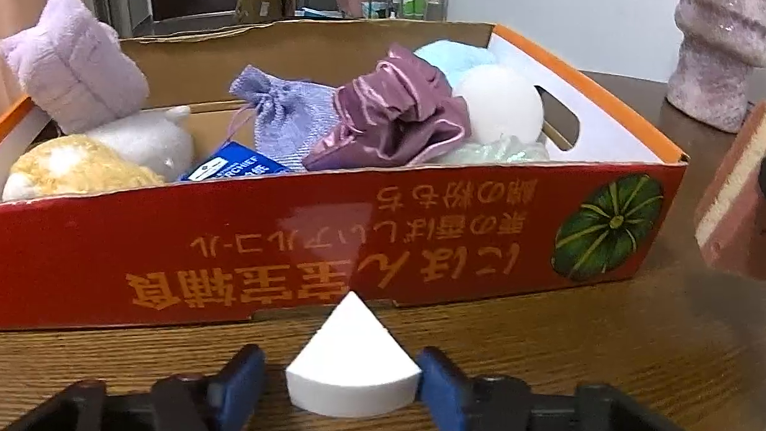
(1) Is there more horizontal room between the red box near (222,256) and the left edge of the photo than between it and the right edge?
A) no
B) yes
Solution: A) no
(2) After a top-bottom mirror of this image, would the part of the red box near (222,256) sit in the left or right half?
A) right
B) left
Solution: B) left
